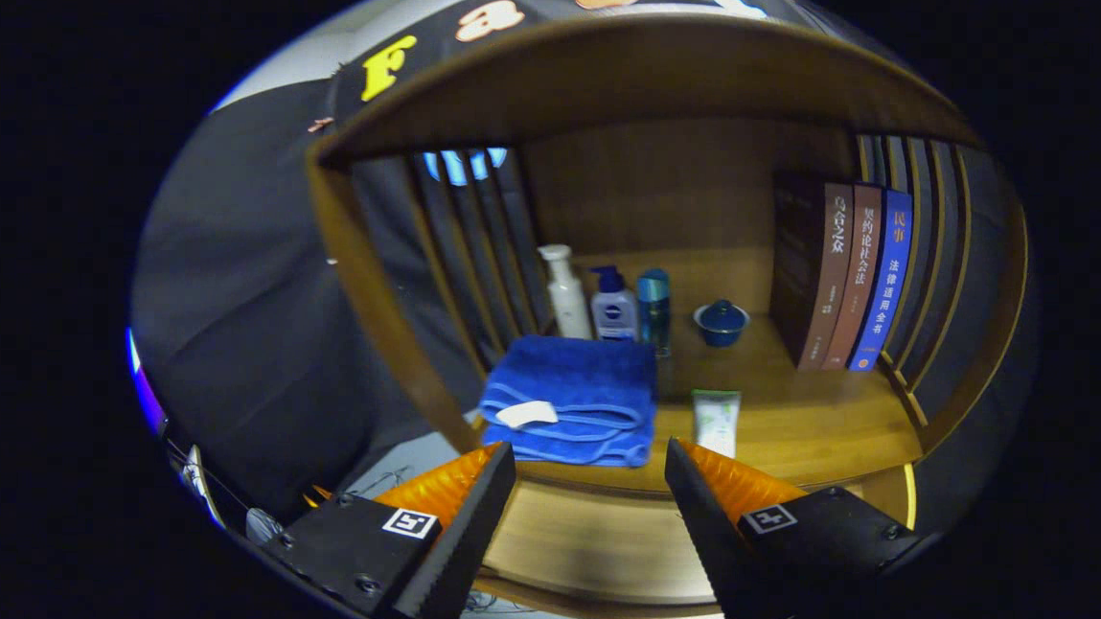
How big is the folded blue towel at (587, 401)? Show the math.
True span ~ 17.4 cm
Edge pixels: (482, 396), (656, 405)
Span in the image = sqrt((656 - 482)**2 + (405 - 396)**2) = 174 px
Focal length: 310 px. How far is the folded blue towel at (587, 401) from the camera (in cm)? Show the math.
Distance from the camera = focal length * true span / span in the image = 310 * 17.4 / 174 = 31.0 cm
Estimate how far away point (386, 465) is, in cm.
100.7
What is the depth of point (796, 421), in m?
0.280
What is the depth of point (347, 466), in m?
0.871
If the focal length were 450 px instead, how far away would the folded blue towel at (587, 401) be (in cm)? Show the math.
Distance from the camera = focal length * true span / span in the image = 450 * 17.4 / 174 = 45.0 cm
